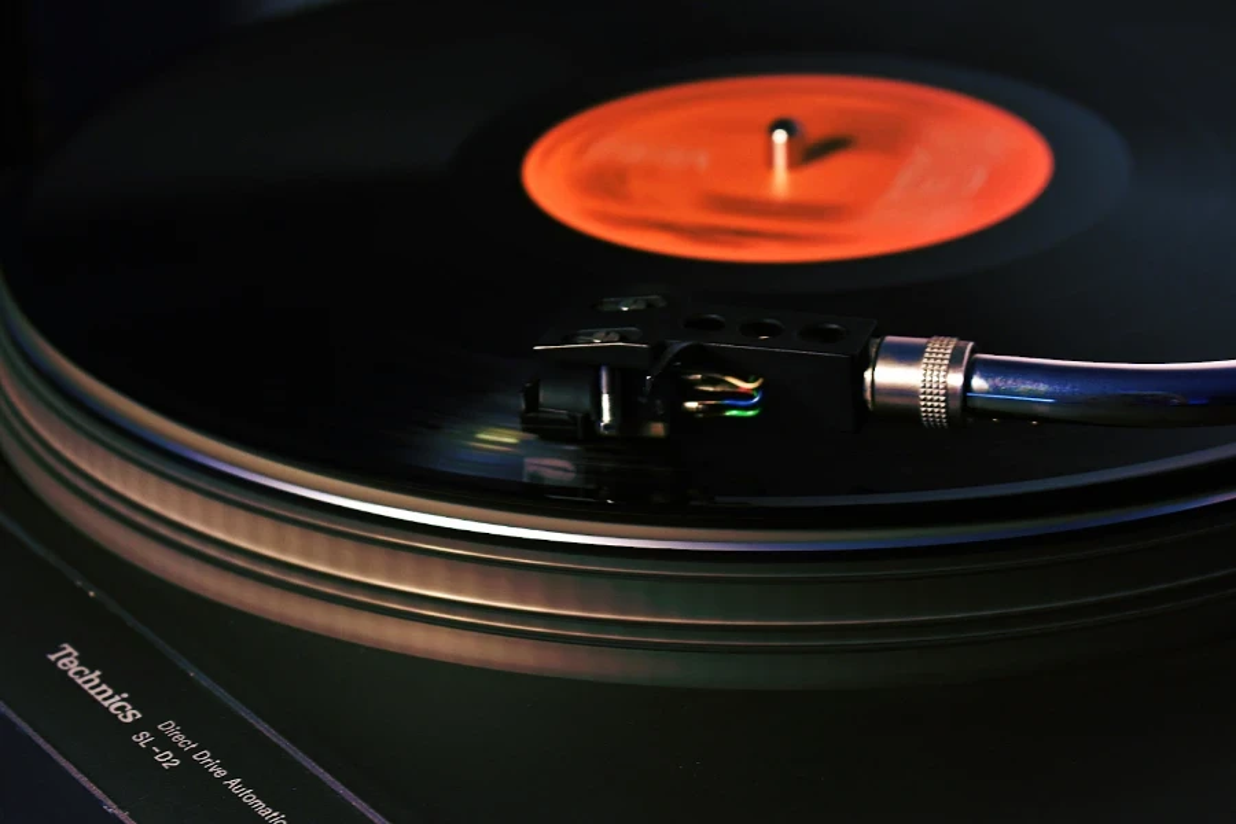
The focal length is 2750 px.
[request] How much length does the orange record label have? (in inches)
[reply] I'd guess 3.9 inches.
